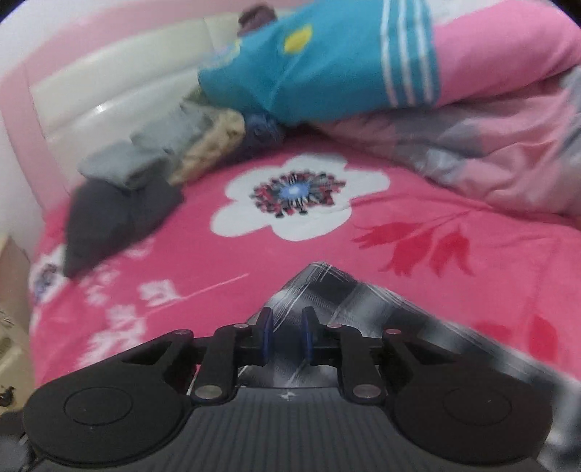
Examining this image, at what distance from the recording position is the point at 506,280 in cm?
20.9

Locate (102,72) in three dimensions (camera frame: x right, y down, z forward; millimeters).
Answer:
(-565, -536, 545)

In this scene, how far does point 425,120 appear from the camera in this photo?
0.33 meters

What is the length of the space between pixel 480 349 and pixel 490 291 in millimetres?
80

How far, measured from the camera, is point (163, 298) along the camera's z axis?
26.9cm

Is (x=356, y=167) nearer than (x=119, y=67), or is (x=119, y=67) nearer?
(x=356, y=167)

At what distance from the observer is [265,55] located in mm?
381

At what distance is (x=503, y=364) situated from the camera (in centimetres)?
14.1

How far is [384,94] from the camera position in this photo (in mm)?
316

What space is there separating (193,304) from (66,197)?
0.71 metres

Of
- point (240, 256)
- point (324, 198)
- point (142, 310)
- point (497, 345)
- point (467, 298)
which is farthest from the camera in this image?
point (324, 198)

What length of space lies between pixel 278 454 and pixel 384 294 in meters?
0.20

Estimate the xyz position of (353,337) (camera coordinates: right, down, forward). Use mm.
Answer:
(23, 32, 90)

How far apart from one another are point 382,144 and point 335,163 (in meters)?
0.09

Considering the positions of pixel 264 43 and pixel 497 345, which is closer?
pixel 497 345

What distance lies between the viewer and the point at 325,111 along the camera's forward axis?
0.40 m

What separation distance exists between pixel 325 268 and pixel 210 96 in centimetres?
45.6

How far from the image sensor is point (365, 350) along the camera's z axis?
79mm

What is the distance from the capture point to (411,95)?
0.965 feet

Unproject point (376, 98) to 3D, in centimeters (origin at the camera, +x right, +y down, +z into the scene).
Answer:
(12.6, -21.3, 32.9)

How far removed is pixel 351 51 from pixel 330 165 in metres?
0.20

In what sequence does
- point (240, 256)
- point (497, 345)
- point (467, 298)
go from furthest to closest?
point (240, 256), point (467, 298), point (497, 345)

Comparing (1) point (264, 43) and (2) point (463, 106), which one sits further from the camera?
(1) point (264, 43)
